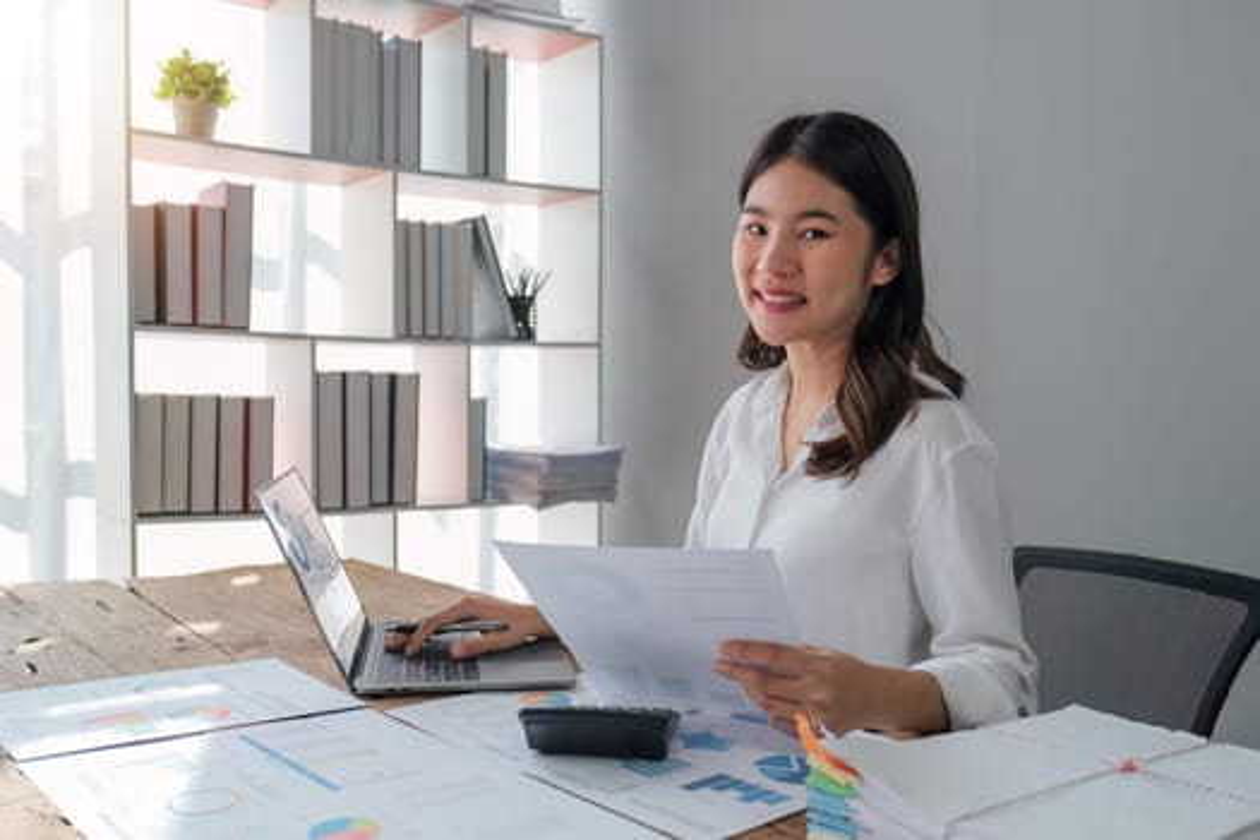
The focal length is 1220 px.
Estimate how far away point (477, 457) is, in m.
2.96
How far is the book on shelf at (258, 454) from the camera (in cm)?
266.6
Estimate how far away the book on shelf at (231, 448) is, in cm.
264.4
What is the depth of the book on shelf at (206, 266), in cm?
257.6
